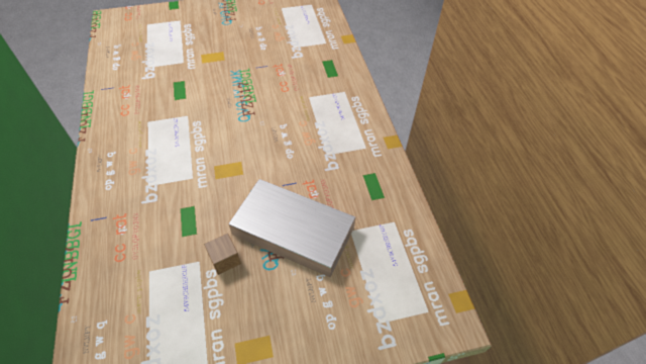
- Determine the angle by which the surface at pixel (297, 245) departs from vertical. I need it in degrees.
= 90
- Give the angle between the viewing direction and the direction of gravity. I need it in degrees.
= 36
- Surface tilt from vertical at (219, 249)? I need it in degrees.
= 90
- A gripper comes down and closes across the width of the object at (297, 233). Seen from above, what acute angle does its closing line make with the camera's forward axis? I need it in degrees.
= 25
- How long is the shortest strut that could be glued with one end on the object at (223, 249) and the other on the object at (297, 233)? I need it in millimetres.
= 13
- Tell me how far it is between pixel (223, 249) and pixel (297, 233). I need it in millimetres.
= 98
